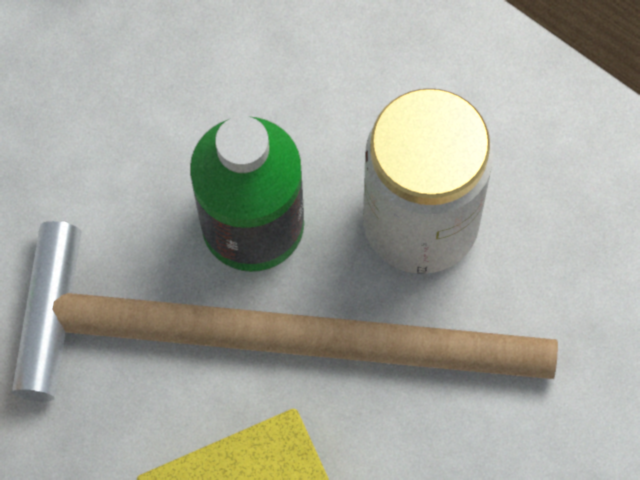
Tell me the distance from the viewpoint to the hammer @ (238, 329). (in cm) Return JSON.
Answer:
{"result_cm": 110.2}
How far away from the viewer does the spot at (16, 235) sit? (in cm) Return JSON.
Answer:
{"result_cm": 115.2}
What distance separates the spot at (500, 61) from the bottle @ (248, 193)? (in cm) Return JSON.
Answer:
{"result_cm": 23.7}
Camera distance of the jar @ (426, 180)? (in cm) Return JSON.
Answer:
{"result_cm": 102.1}
Please tell me the depth of the bottle @ (248, 193) as seen from the camera. (in cm) Return JSON.
Answer:
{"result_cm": 104.4}
